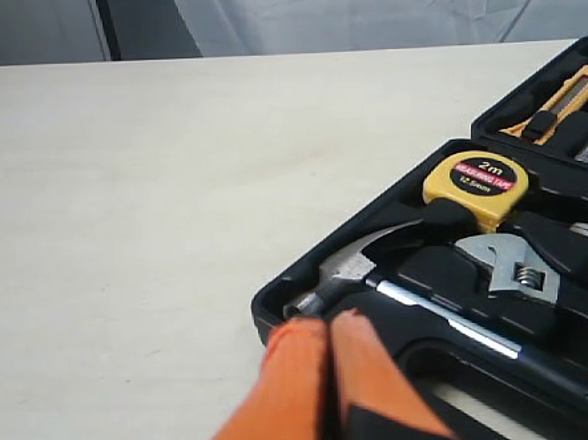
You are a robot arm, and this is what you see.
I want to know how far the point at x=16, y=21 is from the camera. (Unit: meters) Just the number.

1.20

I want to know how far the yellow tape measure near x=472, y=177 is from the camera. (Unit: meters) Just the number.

0.41

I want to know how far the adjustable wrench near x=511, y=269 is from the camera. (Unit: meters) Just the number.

0.34

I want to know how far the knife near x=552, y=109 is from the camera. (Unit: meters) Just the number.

0.49

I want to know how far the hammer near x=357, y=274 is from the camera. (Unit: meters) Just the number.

0.35

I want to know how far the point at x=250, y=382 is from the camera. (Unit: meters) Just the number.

0.34

